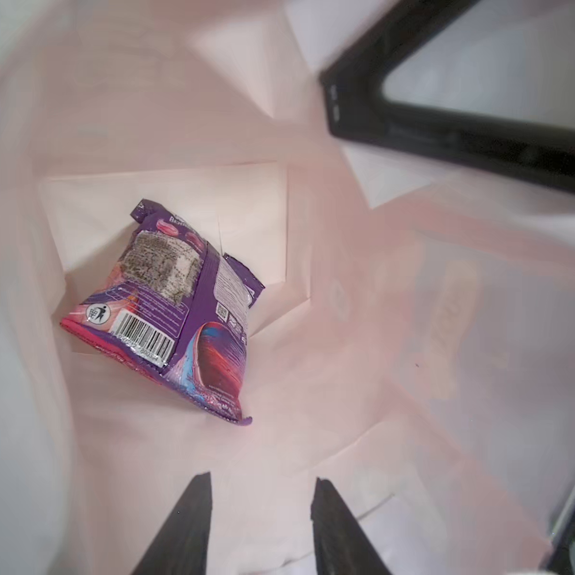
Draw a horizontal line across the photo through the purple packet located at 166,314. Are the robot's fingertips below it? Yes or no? Yes.
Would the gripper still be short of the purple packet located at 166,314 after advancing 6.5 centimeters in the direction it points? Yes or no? Yes.
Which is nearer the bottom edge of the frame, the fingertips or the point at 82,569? The point at 82,569.
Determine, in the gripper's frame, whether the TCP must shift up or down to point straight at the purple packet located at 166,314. Down.
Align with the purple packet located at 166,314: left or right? left
